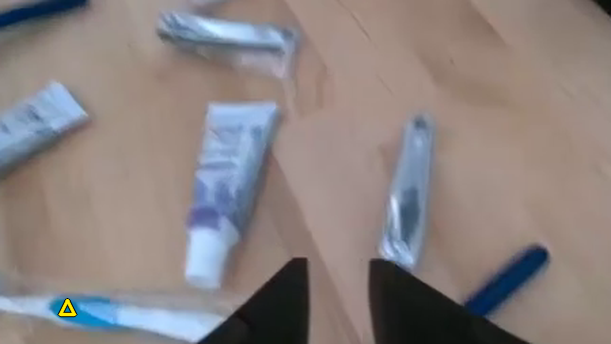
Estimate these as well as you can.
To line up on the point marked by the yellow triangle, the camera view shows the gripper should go down.
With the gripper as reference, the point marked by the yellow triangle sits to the left.
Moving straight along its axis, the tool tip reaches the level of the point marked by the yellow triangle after 0.07 m.
